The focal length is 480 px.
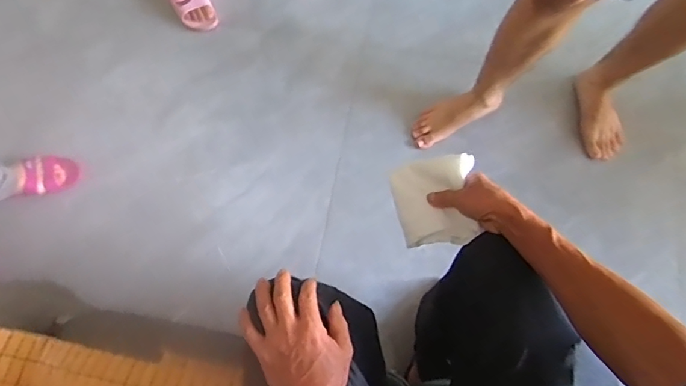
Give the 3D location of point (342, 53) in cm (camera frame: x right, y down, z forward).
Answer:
(-0.1, -37.4, 129.4)

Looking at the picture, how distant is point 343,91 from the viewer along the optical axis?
48.40 inches

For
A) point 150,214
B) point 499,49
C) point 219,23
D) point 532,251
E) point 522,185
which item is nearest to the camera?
point 532,251

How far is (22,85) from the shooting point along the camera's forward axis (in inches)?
47.38

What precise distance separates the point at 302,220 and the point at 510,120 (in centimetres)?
53.2

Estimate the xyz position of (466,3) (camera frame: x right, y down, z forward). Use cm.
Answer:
(34.0, -52.2, 132.5)

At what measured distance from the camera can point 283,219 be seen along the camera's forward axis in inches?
43.37

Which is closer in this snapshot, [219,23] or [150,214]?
[150,214]

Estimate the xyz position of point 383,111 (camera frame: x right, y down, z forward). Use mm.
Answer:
(99, -199, 1178)

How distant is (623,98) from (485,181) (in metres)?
0.93

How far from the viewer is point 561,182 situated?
3.831ft

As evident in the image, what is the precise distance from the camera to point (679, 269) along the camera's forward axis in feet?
3.73

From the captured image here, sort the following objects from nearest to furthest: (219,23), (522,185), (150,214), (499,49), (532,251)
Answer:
(532,251) → (499,49) → (150,214) → (522,185) → (219,23)

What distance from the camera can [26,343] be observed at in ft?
2.28

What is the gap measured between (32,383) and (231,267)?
0.46 m

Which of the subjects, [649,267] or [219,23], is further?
[219,23]

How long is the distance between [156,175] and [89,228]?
181 mm

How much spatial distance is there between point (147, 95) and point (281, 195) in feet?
1.53

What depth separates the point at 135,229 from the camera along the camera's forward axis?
3.451 feet

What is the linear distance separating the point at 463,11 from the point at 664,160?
63.2cm

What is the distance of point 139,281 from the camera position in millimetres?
1016

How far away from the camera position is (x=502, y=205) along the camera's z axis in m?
0.59

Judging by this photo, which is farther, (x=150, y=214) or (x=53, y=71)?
(x=53, y=71)
